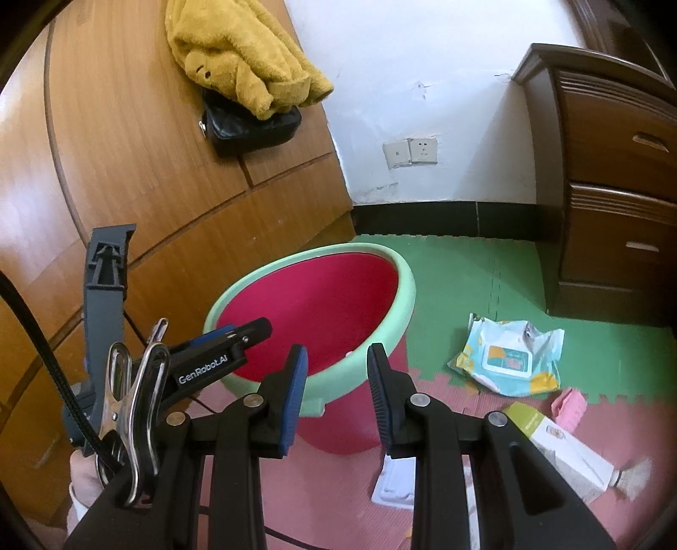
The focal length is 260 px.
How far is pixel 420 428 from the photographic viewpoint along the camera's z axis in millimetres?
69

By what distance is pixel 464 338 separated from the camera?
0.47 m

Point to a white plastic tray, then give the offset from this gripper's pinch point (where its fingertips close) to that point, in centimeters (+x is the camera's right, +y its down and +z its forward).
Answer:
(398, 482), offset (8.4, 24.8, 15.5)

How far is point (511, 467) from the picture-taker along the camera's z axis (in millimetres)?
44

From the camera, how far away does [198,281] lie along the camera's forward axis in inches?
19.77

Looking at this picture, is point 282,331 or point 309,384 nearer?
point 309,384

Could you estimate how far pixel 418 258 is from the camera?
2.512ft

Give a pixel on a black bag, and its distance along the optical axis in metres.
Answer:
(250, 127), 0.437 metres

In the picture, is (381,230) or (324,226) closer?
(324,226)

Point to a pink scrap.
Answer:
(569, 408)

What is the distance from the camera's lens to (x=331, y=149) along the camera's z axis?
825 millimetres

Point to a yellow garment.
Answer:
(237,55)

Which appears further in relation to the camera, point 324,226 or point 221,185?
point 324,226

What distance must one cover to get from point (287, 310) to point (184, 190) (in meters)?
0.34

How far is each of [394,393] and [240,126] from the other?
53.7 centimetres

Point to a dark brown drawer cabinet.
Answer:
(614, 191)

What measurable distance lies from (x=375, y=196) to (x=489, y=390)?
0.75 m

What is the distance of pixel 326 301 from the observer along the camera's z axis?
1.358ft

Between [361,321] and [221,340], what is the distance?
29.3cm

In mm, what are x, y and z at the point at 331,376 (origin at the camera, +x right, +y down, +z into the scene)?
(-6, 71, 189)

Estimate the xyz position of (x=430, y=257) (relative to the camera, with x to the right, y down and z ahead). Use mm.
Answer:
(278, -78, 749)

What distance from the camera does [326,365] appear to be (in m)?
0.44
